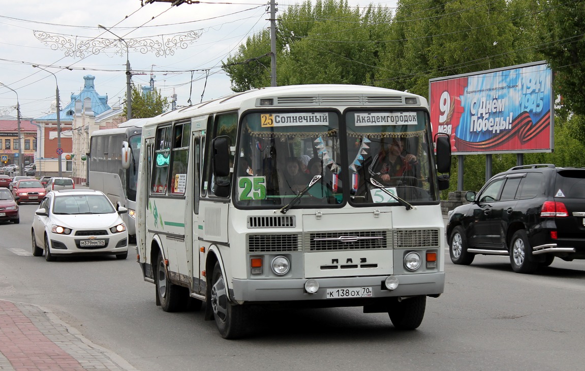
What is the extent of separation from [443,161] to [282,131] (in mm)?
1732

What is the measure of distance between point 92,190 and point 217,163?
14.0m

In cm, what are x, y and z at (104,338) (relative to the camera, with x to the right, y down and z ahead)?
(-209, 170, 951)

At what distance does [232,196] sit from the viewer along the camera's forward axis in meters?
8.59

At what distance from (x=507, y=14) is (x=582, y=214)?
40.3 m

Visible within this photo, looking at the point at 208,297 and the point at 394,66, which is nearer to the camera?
the point at 208,297

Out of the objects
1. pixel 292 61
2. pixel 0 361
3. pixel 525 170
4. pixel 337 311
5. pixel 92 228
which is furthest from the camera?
pixel 292 61

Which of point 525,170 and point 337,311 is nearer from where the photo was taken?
point 337,311

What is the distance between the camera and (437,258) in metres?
8.86

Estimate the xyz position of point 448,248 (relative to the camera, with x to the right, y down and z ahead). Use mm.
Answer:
(4158, 1678, 22905)

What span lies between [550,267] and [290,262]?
10059 mm

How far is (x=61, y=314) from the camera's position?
11.4 metres

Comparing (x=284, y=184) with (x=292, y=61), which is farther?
(x=292, y=61)

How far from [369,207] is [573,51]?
878 inches

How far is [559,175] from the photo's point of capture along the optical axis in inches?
590

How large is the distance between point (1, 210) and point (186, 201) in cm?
2723

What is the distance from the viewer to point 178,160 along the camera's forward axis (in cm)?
1089

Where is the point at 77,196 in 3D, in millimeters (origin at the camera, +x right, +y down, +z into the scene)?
(-5355, 285, 21345)

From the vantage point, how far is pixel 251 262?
8437mm

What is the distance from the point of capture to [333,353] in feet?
26.9

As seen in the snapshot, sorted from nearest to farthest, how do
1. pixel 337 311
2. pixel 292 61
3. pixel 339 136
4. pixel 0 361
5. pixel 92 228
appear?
1. pixel 0 361
2. pixel 339 136
3. pixel 337 311
4. pixel 92 228
5. pixel 292 61

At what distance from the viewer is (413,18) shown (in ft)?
190

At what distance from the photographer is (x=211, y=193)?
368 inches
